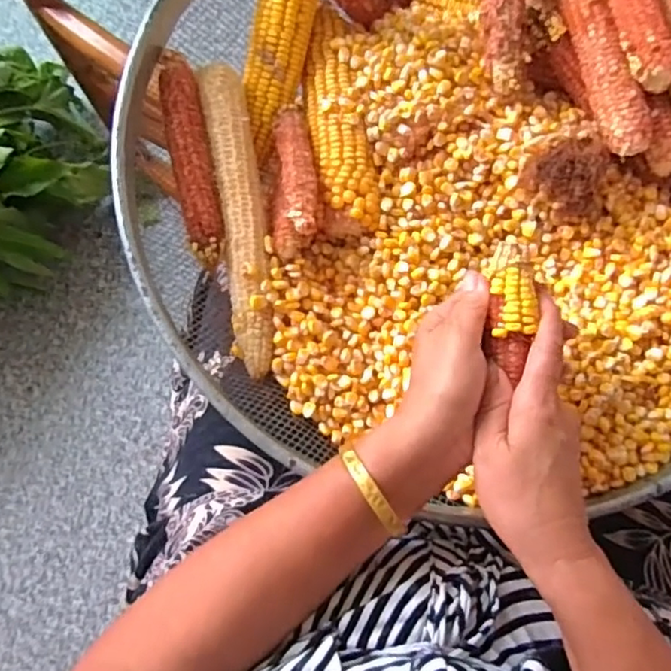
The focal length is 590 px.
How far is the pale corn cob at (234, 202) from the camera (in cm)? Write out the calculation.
Endpoints: (218, 62), (264, 377)
Physical span ≈ 24.0 cm
Span in pixels = √((264 − 218)² + (377 − 62)²) = 318 px
Distance = focal length × physical span / span in pixels = 590 × 24.0 / 318 = 44.5 cm
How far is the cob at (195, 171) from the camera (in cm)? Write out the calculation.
Endpoints: (168, 50), (213, 267)
Physical span ≈ 16.4 cm
Span in pixels = √((213 − 168)² + (267 − 50)²) = 222 px
Distance = focal length × physical span / span in pixels = 590 × 16.4 / 222 = 43.6 cm
